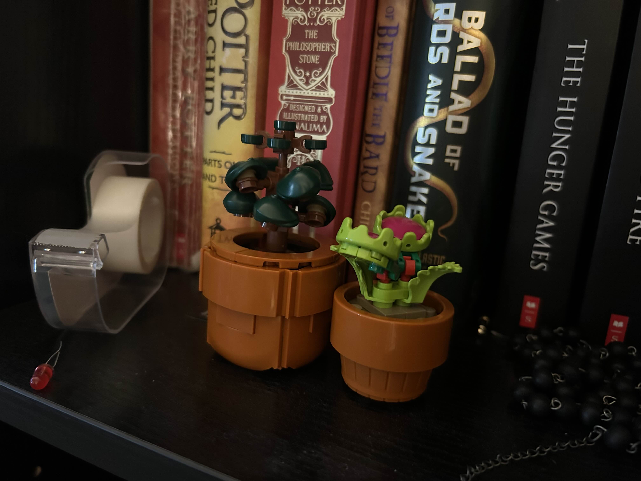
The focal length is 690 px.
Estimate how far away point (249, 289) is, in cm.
21.9
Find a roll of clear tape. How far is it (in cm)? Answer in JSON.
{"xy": [129, 222], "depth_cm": 27.0}
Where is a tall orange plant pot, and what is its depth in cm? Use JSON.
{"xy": [268, 298], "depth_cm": 21.8}
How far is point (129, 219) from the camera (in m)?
0.27
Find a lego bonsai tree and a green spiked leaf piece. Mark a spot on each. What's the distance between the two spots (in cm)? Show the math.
Lego bonsai tree: pixel (280, 186), depth ≈ 21.5 cm
Green spiked leaf piece: pixel (367, 244), depth ≈ 20.6 cm
Difference across the image ≈ 3.2 cm
Depth difference = 21.5 − 20.6 = 0.9 cm
Straight-line distance = √(difference across the image² + depth difference²) = √(3.2² + 0.9²) = 3.3 cm
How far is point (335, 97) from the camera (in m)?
0.26
